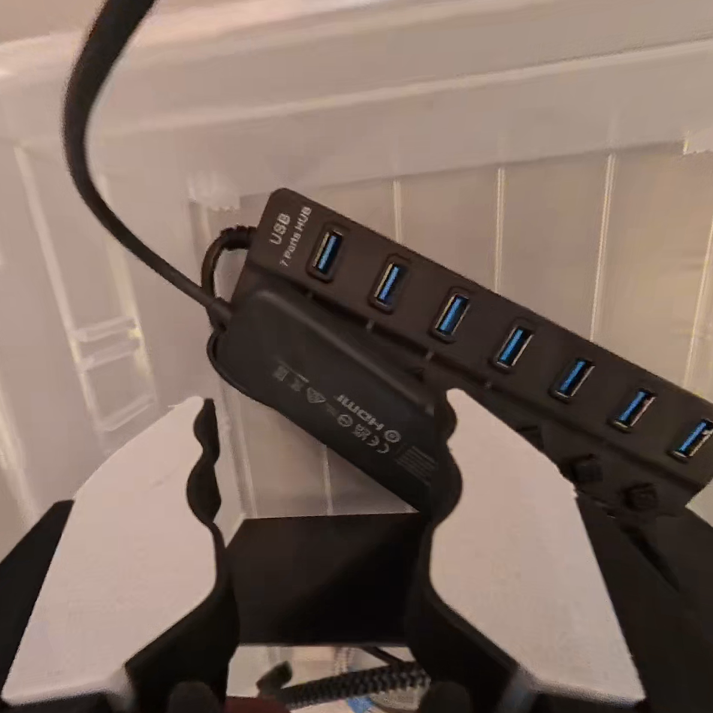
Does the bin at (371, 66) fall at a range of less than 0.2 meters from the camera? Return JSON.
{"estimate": true}
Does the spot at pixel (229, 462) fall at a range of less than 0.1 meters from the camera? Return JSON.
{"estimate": false}
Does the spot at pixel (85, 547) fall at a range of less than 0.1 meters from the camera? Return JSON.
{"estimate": true}
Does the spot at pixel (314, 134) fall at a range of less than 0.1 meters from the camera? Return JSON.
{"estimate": false}
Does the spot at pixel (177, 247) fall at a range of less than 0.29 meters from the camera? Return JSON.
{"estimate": true}
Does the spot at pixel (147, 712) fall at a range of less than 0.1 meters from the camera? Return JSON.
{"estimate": true}
